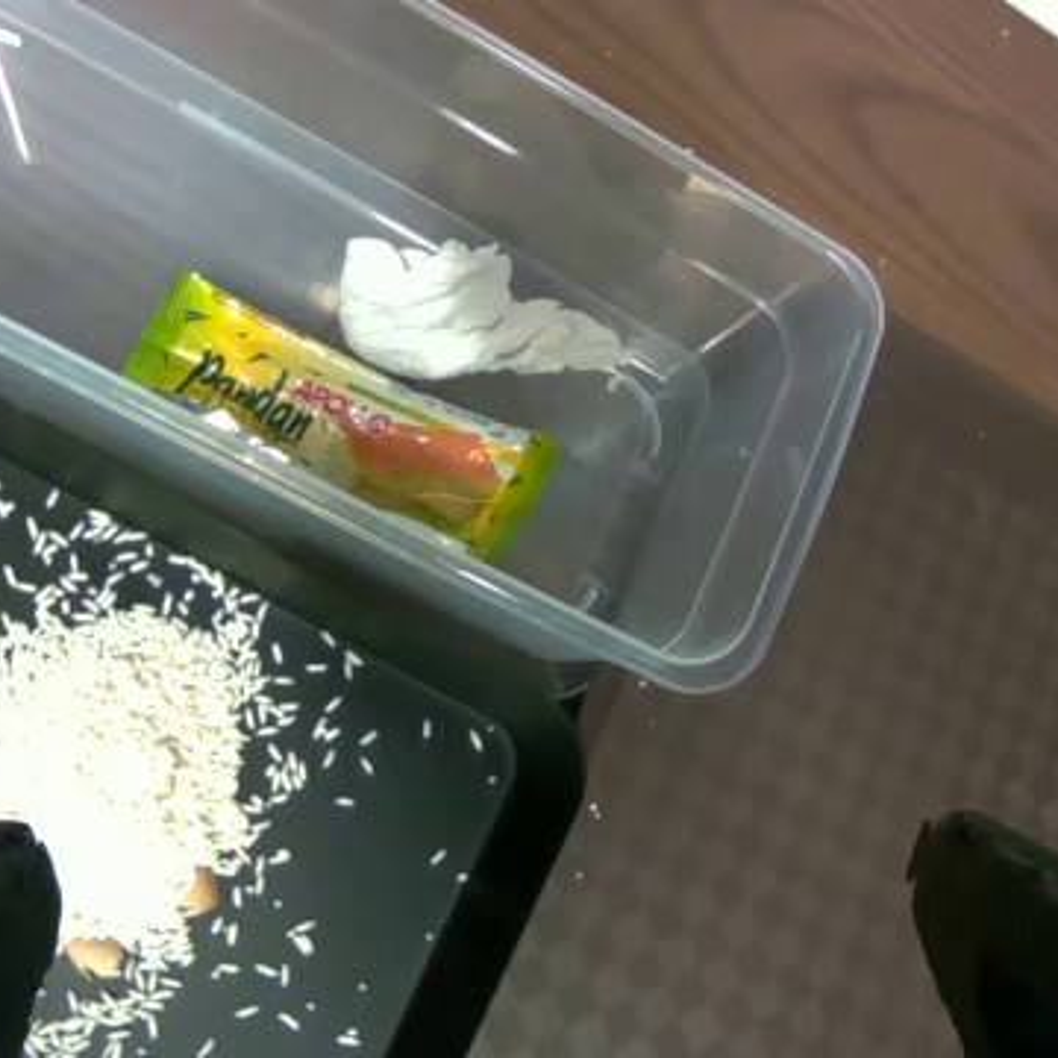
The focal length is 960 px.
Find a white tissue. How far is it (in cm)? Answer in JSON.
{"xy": [433, 321], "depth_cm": 30.3}
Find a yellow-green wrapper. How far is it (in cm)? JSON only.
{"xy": [454, 468], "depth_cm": 31.0}
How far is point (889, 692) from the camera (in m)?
0.355
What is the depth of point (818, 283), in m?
0.267
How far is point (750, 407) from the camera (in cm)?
29.9
